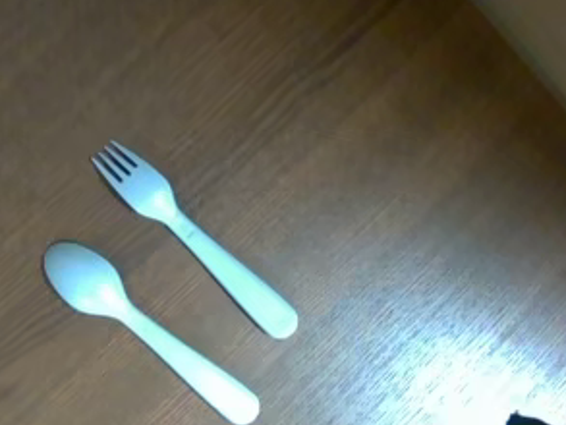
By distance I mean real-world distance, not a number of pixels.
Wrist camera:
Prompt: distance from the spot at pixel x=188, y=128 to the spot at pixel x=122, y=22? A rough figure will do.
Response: 8 centimeters

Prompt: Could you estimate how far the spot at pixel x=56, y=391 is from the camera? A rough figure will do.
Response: 35 centimeters

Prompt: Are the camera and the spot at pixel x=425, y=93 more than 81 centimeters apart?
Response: no

